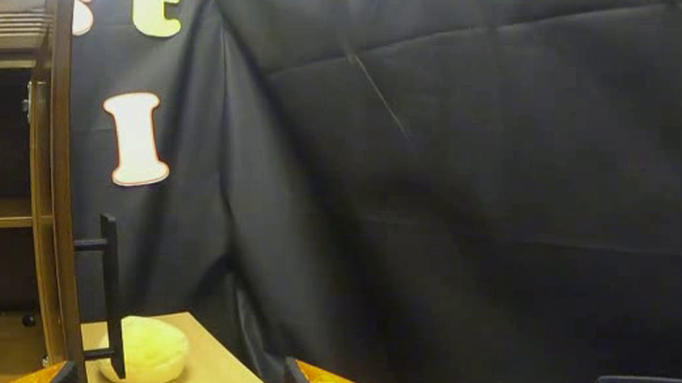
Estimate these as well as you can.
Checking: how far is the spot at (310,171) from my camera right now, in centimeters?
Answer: The depth is 102.7 centimeters.
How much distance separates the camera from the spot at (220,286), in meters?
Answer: 1.289 meters from the camera.
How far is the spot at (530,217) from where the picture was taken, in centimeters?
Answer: Roughly 58.4 centimeters from the viewpoint.
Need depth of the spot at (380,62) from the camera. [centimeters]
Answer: Looks like 78.5 centimeters.
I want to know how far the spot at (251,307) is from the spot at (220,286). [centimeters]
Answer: Looks like 16.7 centimeters.
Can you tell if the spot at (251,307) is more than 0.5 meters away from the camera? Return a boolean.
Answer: True
